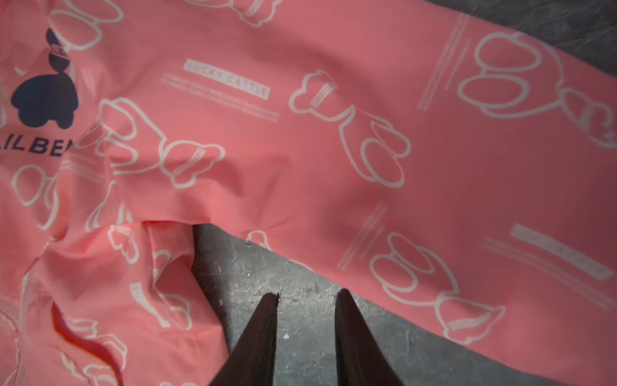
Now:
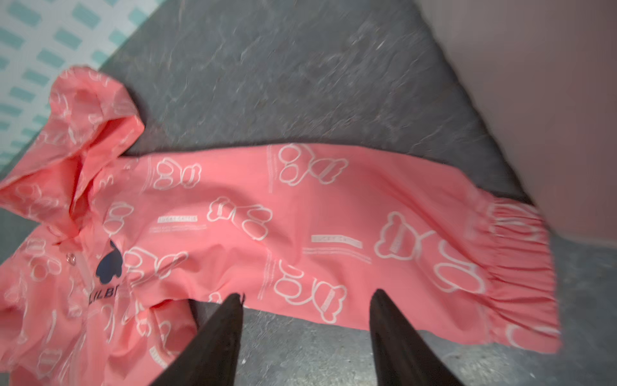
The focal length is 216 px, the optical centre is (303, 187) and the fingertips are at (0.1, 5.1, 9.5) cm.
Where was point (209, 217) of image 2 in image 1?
[293, 102]
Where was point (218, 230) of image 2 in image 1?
[297, 133]
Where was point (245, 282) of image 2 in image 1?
[318, 236]
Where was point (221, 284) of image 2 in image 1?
[275, 222]
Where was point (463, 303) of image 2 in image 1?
out of view
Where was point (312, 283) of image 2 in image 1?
[445, 286]
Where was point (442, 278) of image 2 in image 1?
out of view
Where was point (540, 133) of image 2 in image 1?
out of view
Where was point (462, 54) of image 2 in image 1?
out of view
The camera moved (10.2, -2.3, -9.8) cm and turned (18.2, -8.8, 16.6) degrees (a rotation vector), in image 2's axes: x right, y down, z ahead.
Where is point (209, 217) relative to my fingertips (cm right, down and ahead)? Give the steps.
In image 1: (293, 102)
Lens distortion: small
Without the rotation = (293, 102) rotated by (-18.2, 8.8, -16.6) degrees = (313, 175)
Parallax in x = 313 − 209 = 104 px
Pixels from centre = 313 − 303 = 10 px
Depth = (focal length × move right − pixels from centre × move ahead) / parallax = (216 × 10.2 − 10 × (-9.8)) / 104 = (2203.2 − (-98)) / 104 = 2301.2 / 104 = 22.1 cm
Right of the camera ≈ -9.6 cm
Down from the camera ≈ 2.8 cm
Offset = (right, down, depth) − fingertips = (-9.6, 2.8, 22.1) − (0.1, 5.1, 9.5) = (-9.7, -2.3, 12.6) cm
Between the fingers? no
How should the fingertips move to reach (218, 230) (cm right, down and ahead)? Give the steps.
In image 1: (297, 133)
Lens distortion: small
Without the rotation = (297, 133) rotated by (-18.2, 8.8, -16.6) degrees = (325, 201)
Parallax in x = 325 − 218 = 107 px
Pixels from centre = 325 − 303 = 22 px
Depth = (focal length × move right − pixels from centre × move ahead) / parallax = (216 × 10.2 − 22 × (-9.8)) / 107 = (2203.2 − (-215.6)) / 107 = 2418.8 / 107 = 22.6 cm
Right of the camera ≈ -9.0 cm
Down from the camera ≈ 4.2 cm
Offset = (right, down, depth) − fingertips = (-9.0, 4.2, 22.6) − (0.1, 5.1, 9.5) = (-9.1, -0.9, 13.1) cm
Between the fingers? no
